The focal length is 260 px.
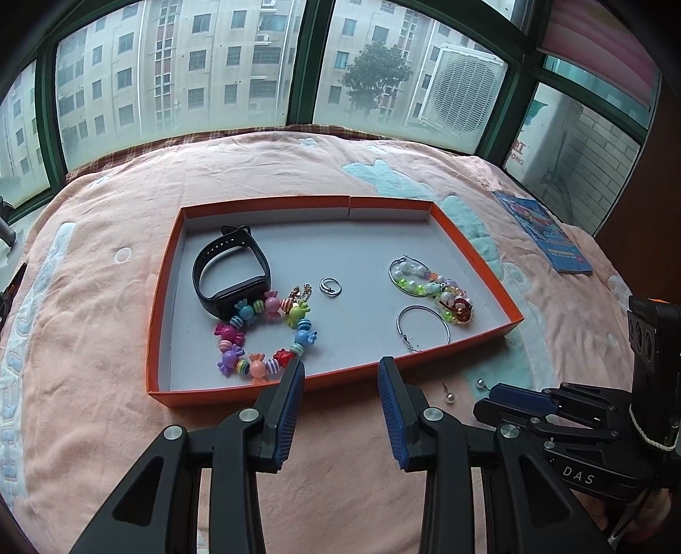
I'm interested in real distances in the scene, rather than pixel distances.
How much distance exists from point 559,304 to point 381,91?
57.6 cm

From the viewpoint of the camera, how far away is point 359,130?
546 millimetres

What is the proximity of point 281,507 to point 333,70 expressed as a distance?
0.668 meters

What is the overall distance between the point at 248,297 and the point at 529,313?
0.302 metres

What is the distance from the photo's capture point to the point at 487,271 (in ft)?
0.791

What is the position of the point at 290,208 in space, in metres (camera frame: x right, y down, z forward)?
(-0.054, -0.093, 0.262)

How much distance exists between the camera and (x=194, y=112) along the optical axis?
0.379 meters

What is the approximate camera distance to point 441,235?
30.2 centimetres

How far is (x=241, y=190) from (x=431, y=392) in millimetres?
317

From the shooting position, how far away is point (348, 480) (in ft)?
0.419

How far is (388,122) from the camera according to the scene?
1.798ft

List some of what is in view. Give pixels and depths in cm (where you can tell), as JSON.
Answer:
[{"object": "pearl-and-bead bracelet", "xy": [434, 289]}, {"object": "candy-bead bracelet", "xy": [264, 336]}, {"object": "small ring", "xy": [330, 287]}, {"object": "black watch band", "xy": [230, 272]}, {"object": "silver hoop", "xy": [423, 327]}, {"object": "orange tray", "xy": [476, 255], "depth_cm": 25.3}]

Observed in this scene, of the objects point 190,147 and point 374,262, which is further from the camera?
point 190,147

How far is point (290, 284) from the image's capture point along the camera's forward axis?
0.711 feet

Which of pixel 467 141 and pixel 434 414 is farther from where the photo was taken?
pixel 467 141

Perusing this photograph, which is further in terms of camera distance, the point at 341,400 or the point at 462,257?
the point at 462,257

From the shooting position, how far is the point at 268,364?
0.158m

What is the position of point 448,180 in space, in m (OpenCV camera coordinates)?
(0.217, -0.235, 0.462)
